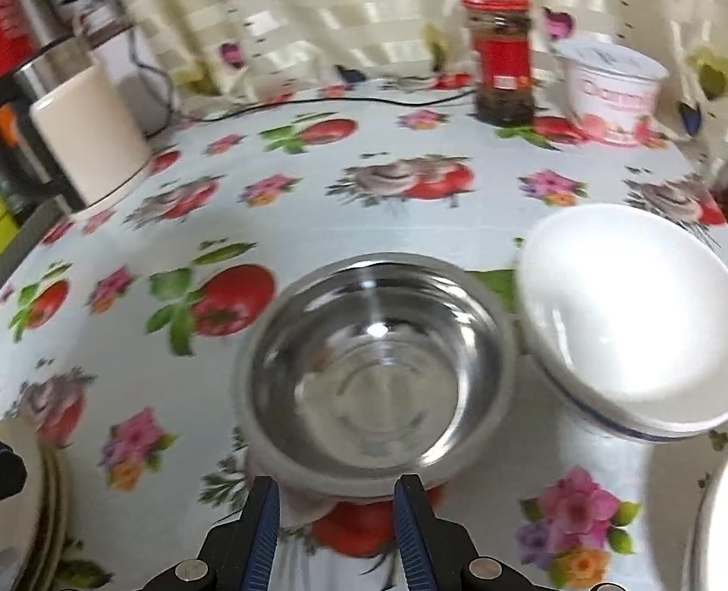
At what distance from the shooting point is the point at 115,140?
445 millimetres

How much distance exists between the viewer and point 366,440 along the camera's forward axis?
19.7 cm

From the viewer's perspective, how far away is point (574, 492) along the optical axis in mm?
159

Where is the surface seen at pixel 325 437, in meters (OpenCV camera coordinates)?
(-0.019, 0.070, 0.202)

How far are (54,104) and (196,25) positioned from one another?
0.768 ft

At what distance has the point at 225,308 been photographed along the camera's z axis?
0.283 meters

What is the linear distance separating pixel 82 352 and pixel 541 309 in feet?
1.074

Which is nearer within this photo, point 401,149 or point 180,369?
point 180,369

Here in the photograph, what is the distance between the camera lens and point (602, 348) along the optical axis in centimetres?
17.0

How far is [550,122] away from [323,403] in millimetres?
371

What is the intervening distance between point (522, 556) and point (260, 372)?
147 millimetres

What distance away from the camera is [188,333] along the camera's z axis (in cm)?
27.4

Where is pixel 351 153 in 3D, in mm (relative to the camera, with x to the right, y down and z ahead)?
(-10, -139, 399)

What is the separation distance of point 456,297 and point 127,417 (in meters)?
0.213

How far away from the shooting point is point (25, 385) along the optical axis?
28.2 centimetres

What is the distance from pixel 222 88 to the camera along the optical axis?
562mm

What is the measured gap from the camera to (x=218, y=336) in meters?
0.265

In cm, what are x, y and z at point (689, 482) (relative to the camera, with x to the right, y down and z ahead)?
(16.0, 7.8, 14.6)

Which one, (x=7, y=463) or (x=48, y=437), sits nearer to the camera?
(x=7, y=463)

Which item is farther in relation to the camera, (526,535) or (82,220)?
(82,220)

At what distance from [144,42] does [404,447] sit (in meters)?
0.608

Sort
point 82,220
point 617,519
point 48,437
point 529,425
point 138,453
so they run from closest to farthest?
point 617,519 < point 529,425 < point 138,453 < point 48,437 < point 82,220

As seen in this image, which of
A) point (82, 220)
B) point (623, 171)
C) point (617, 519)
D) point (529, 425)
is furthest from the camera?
point (82, 220)
